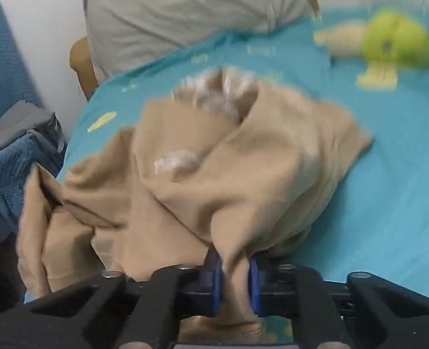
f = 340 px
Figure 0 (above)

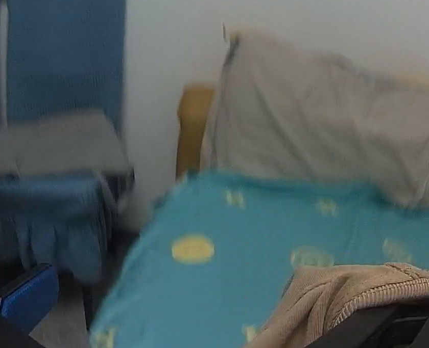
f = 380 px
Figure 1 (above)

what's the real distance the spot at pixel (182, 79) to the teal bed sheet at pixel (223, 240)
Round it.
53 centimeters
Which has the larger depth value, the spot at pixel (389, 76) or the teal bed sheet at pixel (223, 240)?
the spot at pixel (389, 76)
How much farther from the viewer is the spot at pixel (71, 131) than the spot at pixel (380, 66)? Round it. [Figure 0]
71 centimeters
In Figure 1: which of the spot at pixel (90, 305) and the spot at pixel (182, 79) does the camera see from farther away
the spot at pixel (182, 79)
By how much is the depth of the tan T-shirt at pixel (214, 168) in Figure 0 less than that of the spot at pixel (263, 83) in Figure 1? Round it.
61 centimeters
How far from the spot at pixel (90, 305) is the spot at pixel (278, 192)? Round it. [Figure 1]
52 centimeters
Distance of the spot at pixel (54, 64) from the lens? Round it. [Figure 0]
104 centimeters
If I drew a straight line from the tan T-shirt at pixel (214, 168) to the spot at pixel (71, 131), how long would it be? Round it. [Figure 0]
110 centimeters
